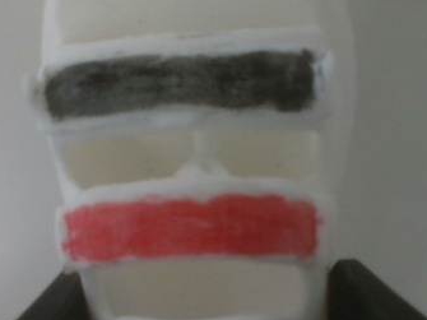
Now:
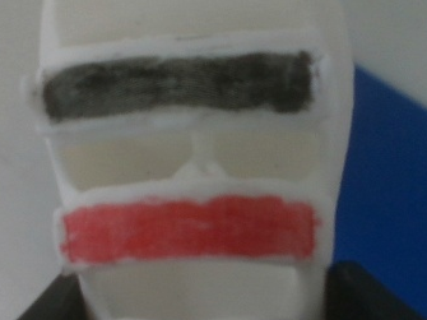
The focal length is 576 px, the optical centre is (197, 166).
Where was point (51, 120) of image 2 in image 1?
moved
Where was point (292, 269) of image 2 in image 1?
moved
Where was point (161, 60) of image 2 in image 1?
moved
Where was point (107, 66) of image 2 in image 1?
moved
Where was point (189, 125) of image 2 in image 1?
moved
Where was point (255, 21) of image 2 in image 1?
moved
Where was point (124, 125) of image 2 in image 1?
moved
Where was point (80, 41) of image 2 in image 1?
moved
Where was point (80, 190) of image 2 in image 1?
moved
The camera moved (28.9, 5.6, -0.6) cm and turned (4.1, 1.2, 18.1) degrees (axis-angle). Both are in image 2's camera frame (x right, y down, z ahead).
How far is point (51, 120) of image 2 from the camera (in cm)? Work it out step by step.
In image 1: it moved, so can't triangulate
Depth by eye ≈ 8.2 cm
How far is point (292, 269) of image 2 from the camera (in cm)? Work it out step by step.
In image 1: it moved, so can't triangulate
Depth by eye ≈ 8.5 cm
